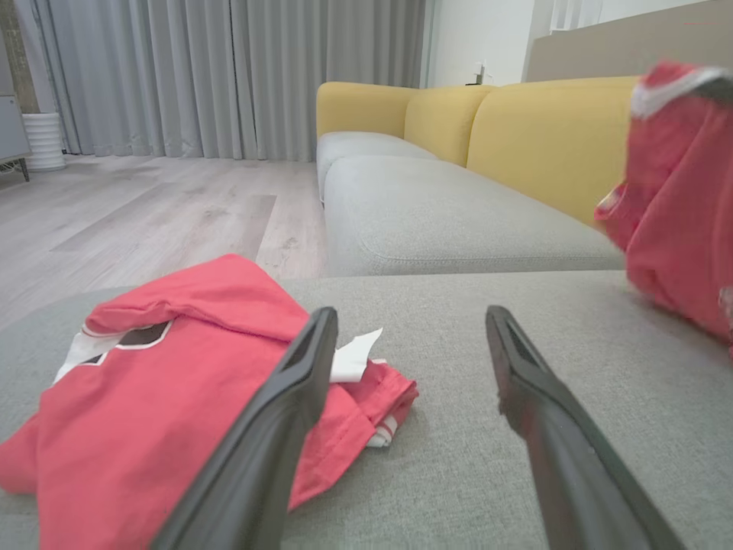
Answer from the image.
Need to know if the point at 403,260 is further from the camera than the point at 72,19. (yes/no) no
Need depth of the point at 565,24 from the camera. 154.6 cm
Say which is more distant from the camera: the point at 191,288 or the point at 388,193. the point at 388,193
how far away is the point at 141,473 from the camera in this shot 16.4 cm
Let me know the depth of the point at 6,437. 23.0 cm
